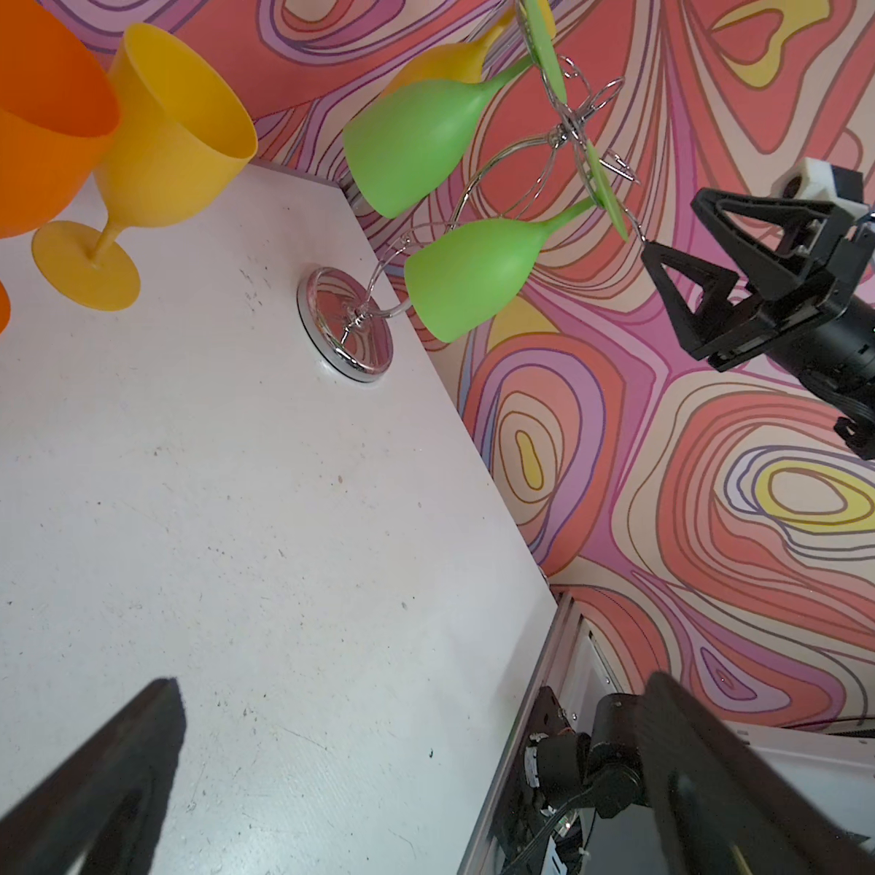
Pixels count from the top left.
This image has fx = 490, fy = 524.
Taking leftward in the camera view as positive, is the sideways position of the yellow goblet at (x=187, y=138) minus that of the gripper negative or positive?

positive

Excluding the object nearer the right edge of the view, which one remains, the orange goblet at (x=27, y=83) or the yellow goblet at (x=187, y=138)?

the orange goblet

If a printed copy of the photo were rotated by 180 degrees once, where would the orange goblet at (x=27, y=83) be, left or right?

right

